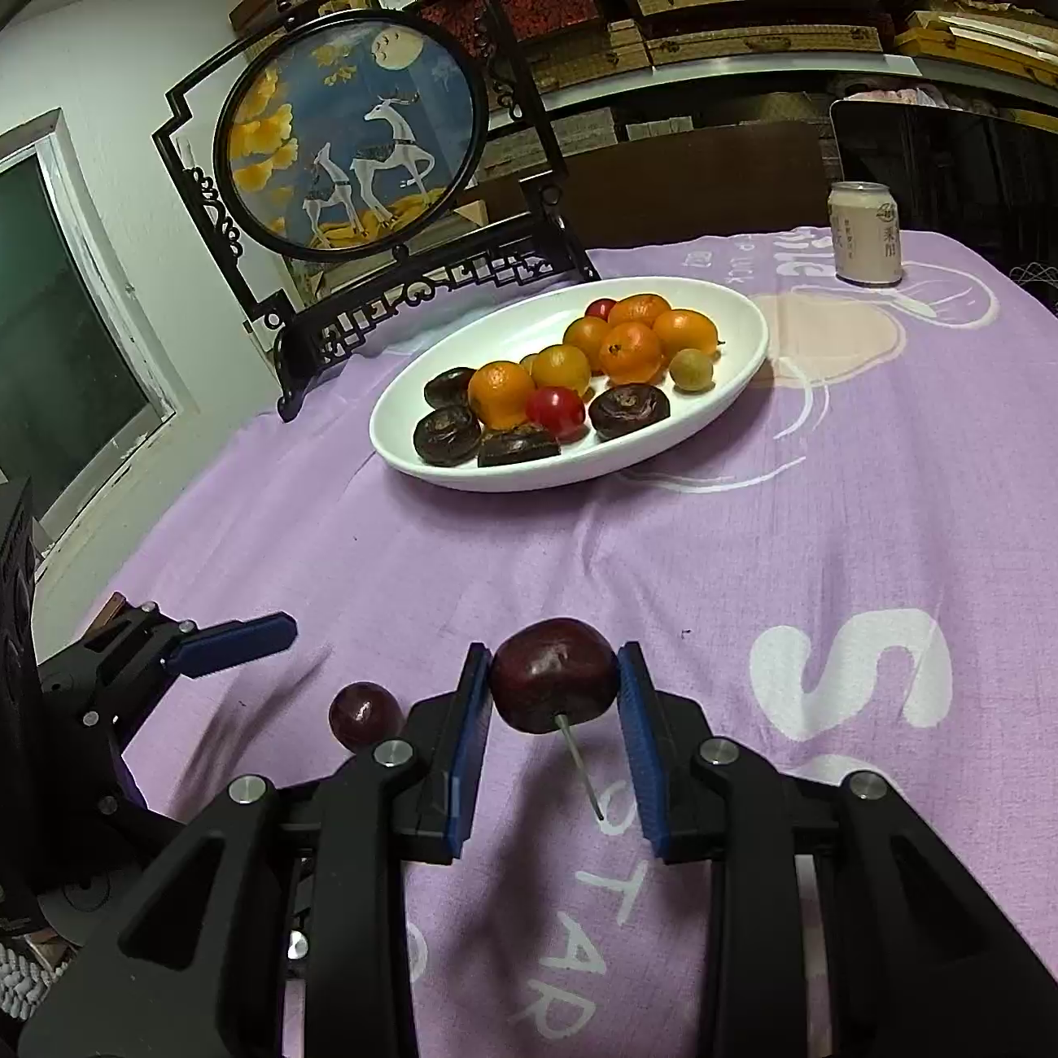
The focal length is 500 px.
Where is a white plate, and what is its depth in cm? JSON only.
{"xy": [522, 328], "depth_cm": 38.9}
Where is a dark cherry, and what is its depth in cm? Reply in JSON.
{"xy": [363, 710], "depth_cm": 15.9}
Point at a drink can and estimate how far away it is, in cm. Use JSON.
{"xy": [865, 215], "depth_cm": 29.0}
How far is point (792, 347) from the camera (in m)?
0.283
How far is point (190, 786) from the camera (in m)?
0.174
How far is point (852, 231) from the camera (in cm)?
30.9
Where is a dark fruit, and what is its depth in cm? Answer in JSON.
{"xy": [557, 666], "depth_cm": 10.6}
